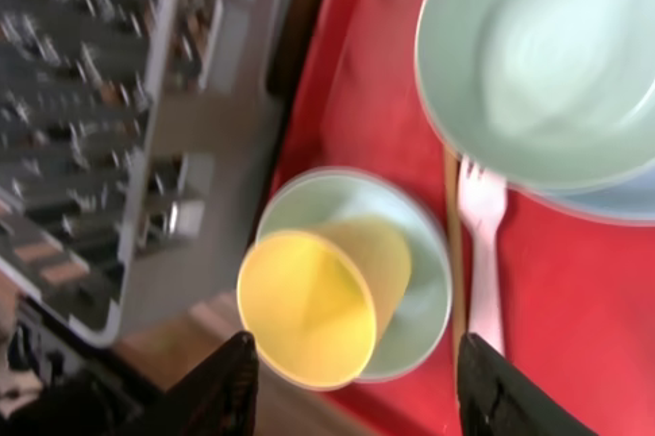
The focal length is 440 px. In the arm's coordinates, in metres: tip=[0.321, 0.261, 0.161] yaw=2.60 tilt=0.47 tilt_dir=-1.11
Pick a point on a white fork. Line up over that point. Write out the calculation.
White fork: pixel (482, 191)
Where the gripper would land: (473, 205)
Error right in the image ≈ 0.004 m
Error up in the image ≈ 0.008 m
Image right, in the arm's axes = (cos(yaw), sin(yaw)) = (cos(2.60), sin(2.60)) = (-0.857, 0.516)
Image up, in the arm's axes = (-sin(yaw), cos(yaw)) = (-0.516, -0.857)
Move = error right × image right + error up × image up = 0.004 × (-0.857, 0.516) + 0.008 × (-0.516, -0.857) = (-0.008, -0.005) m
Goal = tip + move = (0.321, 0.261) + (-0.008, -0.005) = (0.313, 0.256) m
Length of the move = √((-0.008)² + (-0.005)²) = 0.009 m
Lined up before the move (within 0.02 m)? 0.009 < 0.02, so yes
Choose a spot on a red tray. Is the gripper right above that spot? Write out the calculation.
Red tray: pixel (647, 313)
Where the gripper would land: (473, 205)
Error right in the image ≈ 0.088 m
Error up in the image ≈ -0.050 m
Image right, in the arm's axes = (cos(yaw), sin(yaw)) = (cos(2.60), sin(2.60)) = (-0.857, 0.516)
Image up, in the arm's axes = (-sin(yaw), cos(yaw)) = (-0.516, -0.857)
Move = error right × image right + error up × image up = 0.088 × (-0.857, 0.516) + (-0.050) × (-0.516, -0.857) = (-0.050, 0.088) m
Goal = tip + move = (0.321, 0.261) + (-0.050, 0.088) = (0.271, 0.349) m
Length of the move = √((-0.050)² + 0.088²) = 0.101 m
Lined up (within 0.02 m)? 0.101 ≥ 0.02, so no
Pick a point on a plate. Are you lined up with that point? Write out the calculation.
Plate: pixel (335, 193)
Where the gripper would land: (473, 205)
Error right in the image ≈ -0.071 m
Error up in the image ≈ 0.006 m
Image right, in the arm's axes = (cos(yaw), sin(yaw)) = (cos(2.60), sin(2.60)) = (-0.857, 0.516)
Image up, in the arm's axes = (-sin(yaw), cos(yaw)) = (-0.516, -0.857)
Move = error right × image right + error up × image up = -0.071 × (-0.857, 0.516) + 0.006 × (-0.516, -0.857) = (0.058, -0.042) m
Goal = tip + move = (0.321, 0.261) + (0.058, -0.042) = (0.379, 0.219) m
Length of the move = √(0.058² + (-0.042)²) = 0.072 m
Lined up (within 0.02 m)? 0.072 ≥ 0.02, so no
